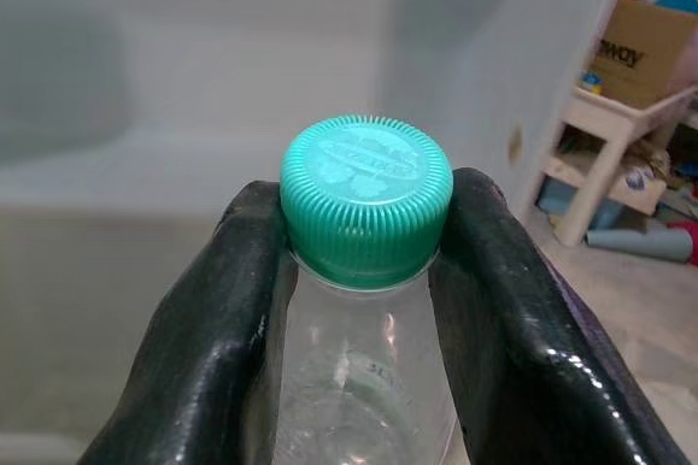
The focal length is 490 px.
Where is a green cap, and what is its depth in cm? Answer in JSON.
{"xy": [364, 178], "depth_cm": 8.2}
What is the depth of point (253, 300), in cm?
6.3
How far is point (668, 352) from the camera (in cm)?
104.4
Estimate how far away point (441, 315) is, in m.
0.087
